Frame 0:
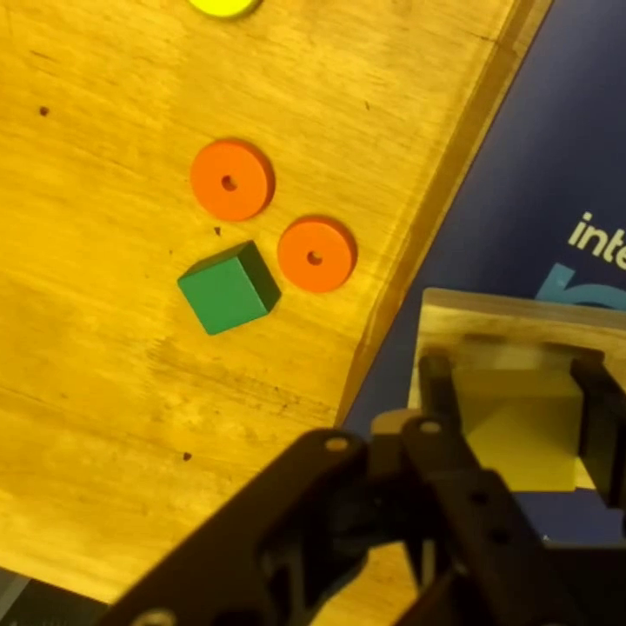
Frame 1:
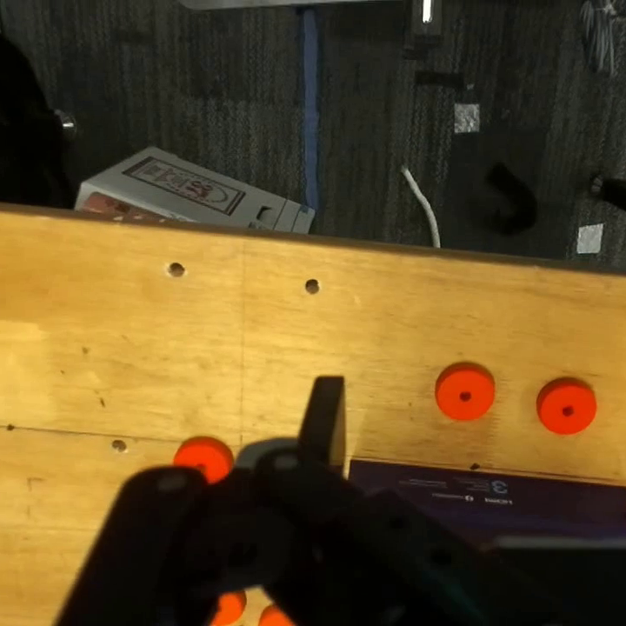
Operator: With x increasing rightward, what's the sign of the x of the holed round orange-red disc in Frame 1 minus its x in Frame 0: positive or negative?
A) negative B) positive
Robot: B
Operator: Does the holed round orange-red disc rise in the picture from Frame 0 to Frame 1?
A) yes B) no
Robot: B
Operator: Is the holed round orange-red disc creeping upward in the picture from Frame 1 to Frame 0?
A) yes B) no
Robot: A
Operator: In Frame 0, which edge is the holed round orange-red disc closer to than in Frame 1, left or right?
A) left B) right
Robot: A
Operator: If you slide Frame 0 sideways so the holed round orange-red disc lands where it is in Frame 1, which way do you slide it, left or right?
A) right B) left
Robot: A
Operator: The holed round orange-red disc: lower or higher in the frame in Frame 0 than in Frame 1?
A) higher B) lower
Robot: A
